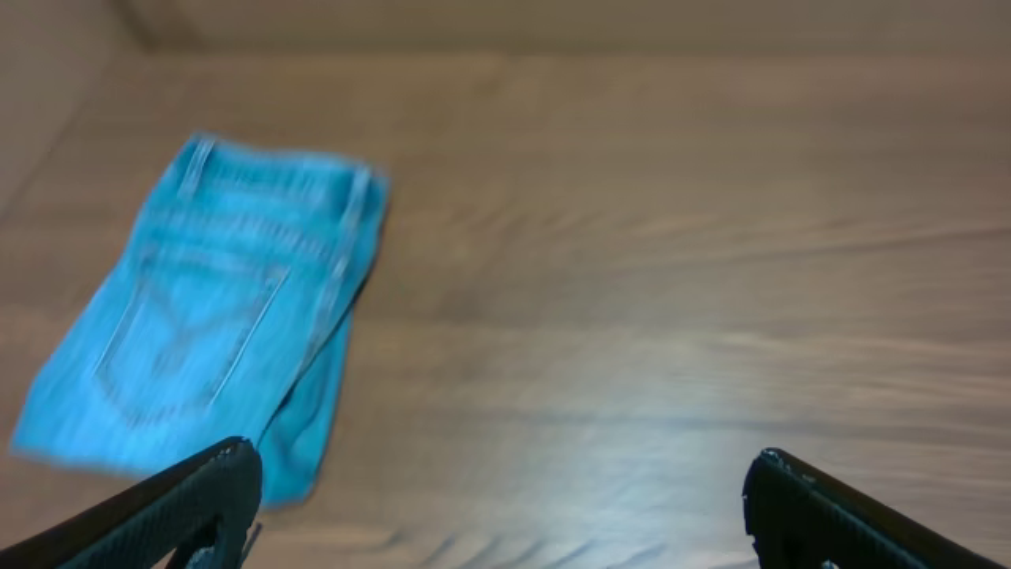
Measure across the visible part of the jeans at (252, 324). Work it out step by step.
Real size: about 21.3 cm
Edge pixels: (101, 286), (344, 348)
Apparent size = sqrt((344 - 101)^2 + (348 - 286)^2) = 251 px
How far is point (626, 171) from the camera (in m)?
0.52
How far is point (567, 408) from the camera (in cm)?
39.7
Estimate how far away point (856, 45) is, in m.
0.59
